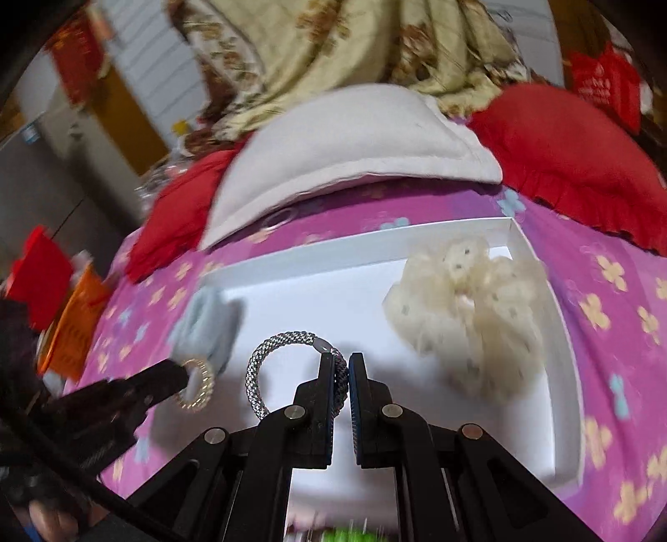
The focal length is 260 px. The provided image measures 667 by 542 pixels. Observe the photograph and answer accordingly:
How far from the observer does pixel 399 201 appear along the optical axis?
0.29m

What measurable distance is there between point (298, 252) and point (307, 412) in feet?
0.61

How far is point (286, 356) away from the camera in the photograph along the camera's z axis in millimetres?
215

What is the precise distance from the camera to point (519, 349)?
0.12 metres

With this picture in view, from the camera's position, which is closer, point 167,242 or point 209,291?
point 209,291

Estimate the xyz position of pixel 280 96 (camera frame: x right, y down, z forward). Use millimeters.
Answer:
(-170, -618, 605)

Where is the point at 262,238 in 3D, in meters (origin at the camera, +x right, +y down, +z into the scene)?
(-0.102, -0.080, 0.340)

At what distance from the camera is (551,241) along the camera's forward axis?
0.18m

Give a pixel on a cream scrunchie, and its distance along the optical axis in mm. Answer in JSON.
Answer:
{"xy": [467, 317], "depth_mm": 147}

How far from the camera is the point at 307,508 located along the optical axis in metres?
0.13

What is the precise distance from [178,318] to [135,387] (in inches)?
8.57

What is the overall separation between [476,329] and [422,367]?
0.05 meters

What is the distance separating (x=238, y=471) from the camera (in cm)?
6.2

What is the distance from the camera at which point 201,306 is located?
0.736 ft

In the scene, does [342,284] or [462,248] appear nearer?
[462,248]

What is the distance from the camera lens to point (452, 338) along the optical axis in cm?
14.6

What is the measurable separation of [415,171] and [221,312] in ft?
0.81

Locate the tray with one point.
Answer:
(559, 317)

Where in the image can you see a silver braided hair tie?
(270, 347)

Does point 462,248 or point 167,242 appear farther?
point 167,242
